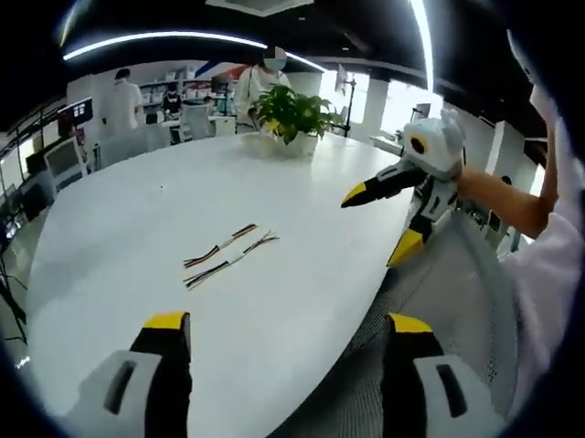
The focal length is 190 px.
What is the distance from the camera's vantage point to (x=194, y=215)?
0.389 m

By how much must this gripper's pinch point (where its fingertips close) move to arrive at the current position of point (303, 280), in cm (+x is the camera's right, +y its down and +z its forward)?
(2.3, 3.3, 16.4)

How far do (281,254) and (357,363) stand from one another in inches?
8.44

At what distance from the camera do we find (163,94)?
3476 mm

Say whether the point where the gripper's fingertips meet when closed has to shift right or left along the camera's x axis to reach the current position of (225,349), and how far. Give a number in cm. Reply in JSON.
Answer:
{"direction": "left", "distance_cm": 7.4}

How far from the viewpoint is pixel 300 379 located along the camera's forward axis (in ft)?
0.536

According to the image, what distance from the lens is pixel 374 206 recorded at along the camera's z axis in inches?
21.06

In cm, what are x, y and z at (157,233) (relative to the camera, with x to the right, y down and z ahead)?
(-27.1, 1.4, 32.4)

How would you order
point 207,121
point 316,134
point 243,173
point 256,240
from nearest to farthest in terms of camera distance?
point 256,240 → point 243,173 → point 316,134 → point 207,121

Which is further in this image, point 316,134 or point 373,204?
point 316,134

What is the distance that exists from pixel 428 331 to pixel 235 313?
219mm

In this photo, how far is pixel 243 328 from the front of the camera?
0.690ft

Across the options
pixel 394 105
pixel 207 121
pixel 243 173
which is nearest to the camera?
pixel 243 173

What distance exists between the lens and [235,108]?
1.372 meters

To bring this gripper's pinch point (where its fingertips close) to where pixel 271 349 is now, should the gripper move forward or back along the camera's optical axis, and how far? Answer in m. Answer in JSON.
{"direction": "forward", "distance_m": 0.067}

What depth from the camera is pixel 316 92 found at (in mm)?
4961

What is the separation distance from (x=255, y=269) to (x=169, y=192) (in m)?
0.376

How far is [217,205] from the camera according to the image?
432 millimetres

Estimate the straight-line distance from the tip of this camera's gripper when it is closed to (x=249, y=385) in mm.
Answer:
129

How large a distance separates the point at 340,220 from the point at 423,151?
282 mm

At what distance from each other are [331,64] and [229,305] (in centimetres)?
647.1

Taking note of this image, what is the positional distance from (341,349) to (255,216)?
313 millimetres

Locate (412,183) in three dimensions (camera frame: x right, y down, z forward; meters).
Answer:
(0.171, -0.060, 0.227)

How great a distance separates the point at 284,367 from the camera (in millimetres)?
175

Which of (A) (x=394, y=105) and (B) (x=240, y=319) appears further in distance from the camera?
(A) (x=394, y=105)

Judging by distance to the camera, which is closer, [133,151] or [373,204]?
[373,204]

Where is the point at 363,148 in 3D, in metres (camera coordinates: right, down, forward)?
(0.631, -0.682, 1.496)
